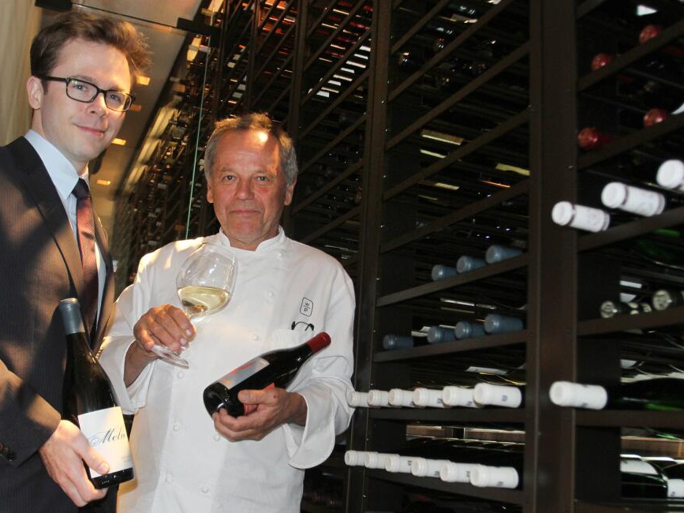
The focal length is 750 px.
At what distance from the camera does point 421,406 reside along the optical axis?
1.66m

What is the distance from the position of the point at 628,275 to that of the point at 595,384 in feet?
1.07

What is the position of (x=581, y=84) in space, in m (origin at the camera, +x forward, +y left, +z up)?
(1.37, -0.43, 0.31)

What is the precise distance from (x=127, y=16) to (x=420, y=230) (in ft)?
10.5

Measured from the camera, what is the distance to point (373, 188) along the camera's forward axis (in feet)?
6.91

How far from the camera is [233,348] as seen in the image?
1808mm

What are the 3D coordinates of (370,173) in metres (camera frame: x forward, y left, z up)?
(2.13, -0.08, 0.24)

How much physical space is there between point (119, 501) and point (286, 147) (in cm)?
98

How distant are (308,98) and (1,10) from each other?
112 centimetres

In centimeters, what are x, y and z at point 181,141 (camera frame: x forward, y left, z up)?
(470, 102, 73)

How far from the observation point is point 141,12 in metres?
4.37

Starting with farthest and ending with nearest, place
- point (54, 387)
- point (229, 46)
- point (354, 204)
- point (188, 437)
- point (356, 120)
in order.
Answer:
1. point (229, 46)
2. point (354, 204)
3. point (356, 120)
4. point (188, 437)
5. point (54, 387)

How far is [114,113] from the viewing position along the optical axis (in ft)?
4.90

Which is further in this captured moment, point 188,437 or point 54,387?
point 188,437

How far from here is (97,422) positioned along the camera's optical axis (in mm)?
1162

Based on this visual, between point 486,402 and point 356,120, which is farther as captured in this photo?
point 356,120

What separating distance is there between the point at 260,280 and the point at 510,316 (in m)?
0.65

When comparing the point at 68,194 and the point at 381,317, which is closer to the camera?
the point at 68,194

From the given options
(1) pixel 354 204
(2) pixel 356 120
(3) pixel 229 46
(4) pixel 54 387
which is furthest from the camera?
(3) pixel 229 46

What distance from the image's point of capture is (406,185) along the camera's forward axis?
193cm

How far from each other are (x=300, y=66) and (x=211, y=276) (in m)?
1.52

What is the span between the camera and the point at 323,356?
1.86 m

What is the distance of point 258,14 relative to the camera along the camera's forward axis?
3619 mm
